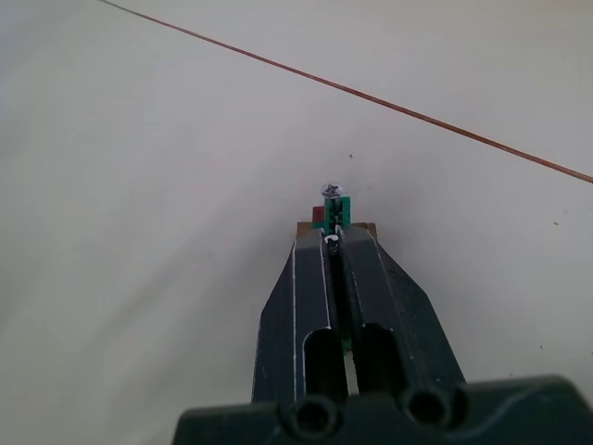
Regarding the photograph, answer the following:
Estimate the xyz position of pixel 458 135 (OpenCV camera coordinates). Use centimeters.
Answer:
(7.2, -3.7, 15.9)

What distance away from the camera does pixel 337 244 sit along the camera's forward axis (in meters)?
0.09

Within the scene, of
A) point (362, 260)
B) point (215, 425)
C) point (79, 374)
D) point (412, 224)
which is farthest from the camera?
point (412, 224)

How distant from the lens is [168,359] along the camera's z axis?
108 millimetres

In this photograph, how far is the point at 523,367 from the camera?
103mm

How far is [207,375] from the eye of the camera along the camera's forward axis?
10.5 cm

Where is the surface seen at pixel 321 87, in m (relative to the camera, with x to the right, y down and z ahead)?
(0.012, -0.067, 0.183)

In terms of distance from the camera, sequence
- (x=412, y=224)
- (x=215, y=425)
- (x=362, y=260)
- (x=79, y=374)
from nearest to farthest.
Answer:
(x=215, y=425) → (x=362, y=260) → (x=79, y=374) → (x=412, y=224)

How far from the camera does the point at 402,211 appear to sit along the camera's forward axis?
0.13m

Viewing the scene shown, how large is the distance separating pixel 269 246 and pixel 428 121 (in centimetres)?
9.6

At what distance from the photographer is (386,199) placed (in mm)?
138

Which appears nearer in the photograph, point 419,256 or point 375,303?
point 375,303

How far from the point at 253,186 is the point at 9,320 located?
3.68 inches

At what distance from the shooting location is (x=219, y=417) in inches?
2.08

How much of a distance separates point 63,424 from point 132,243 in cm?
5.8

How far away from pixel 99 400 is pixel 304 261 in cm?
7.5

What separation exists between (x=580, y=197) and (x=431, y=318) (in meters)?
0.12

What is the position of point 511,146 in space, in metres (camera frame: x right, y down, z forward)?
(0.093, -0.032, 0.155)

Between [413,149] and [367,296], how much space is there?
4.13 inches

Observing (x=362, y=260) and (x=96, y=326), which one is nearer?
(x=362, y=260)

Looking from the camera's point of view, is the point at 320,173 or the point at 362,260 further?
the point at 320,173

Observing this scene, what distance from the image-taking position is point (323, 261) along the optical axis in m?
0.08

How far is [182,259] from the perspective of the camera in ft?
0.42
